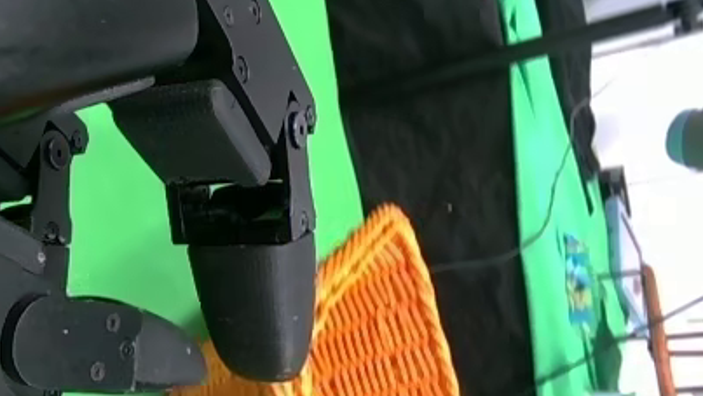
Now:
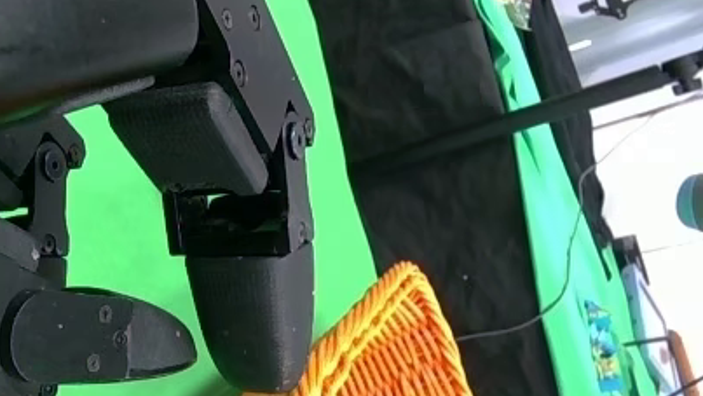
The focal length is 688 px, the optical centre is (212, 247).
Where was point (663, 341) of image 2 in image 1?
[637, 274]
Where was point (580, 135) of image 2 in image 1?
[577, 66]
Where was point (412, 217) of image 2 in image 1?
[402, 145]
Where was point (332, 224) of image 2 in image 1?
[320, 157]
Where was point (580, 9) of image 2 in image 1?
out of view
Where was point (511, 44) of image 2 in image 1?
out of view
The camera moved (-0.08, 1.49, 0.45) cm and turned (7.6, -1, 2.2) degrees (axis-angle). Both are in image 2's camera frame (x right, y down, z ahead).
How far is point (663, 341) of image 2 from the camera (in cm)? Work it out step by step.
Match in image 1: (637, 274)
Lens distortion: too large to triangulate
Estimated depth ≈ 106.6 cm
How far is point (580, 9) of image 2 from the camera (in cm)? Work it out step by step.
Match in image 1: out of view, so can't triangulate
Estimated depth ≈ 122.4 cm
